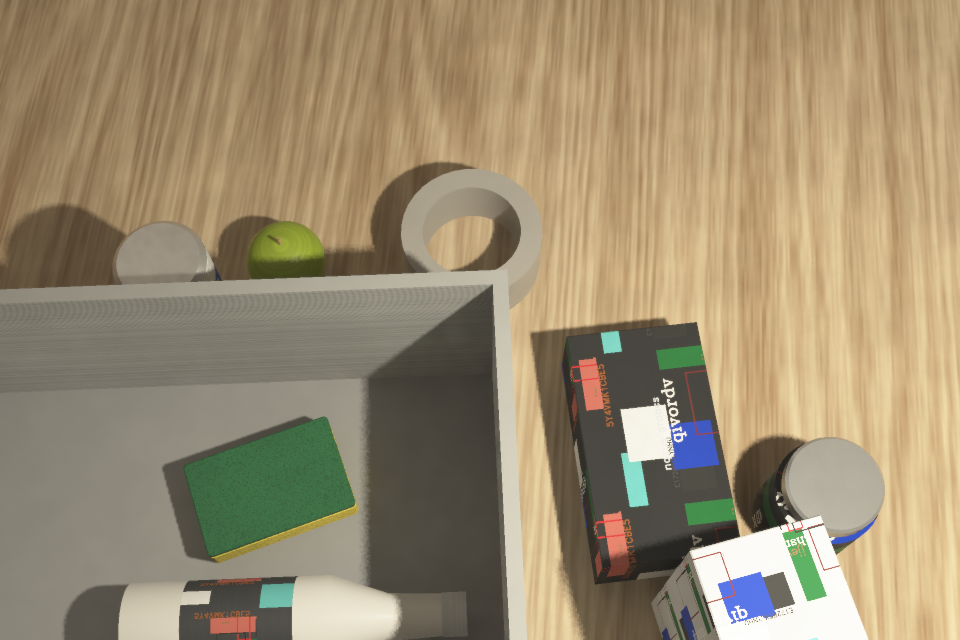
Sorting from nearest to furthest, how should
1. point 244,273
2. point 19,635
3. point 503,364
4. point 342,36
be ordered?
point 503,364 < point 19,635 < point 244,273 < point 342,36

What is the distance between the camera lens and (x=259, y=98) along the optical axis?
40.46 inches

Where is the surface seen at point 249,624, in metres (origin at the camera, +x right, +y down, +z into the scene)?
(-0.153, 0.202, 0.796)

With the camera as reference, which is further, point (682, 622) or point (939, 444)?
point (939, 444)

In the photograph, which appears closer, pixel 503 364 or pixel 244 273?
pixel 503 364

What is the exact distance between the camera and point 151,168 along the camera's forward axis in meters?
1.002

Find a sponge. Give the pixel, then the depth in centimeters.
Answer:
[270,489], 86.4 centimeters

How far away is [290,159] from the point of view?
1.004 m

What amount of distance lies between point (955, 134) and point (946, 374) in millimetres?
218

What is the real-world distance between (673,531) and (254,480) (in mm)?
300

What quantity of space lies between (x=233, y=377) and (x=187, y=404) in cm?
4.3

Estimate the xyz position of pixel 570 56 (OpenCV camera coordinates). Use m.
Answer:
(0.079, -0.229, 1.042)

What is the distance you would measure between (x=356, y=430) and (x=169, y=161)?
11.39 inches

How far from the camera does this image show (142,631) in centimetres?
79.5

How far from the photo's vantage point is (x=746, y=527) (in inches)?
34.70

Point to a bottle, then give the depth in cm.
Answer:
(286,611), 79.8 cm

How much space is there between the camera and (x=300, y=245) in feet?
2.999

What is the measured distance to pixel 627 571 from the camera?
83.2 cm

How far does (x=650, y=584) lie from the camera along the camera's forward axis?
34.09 inches
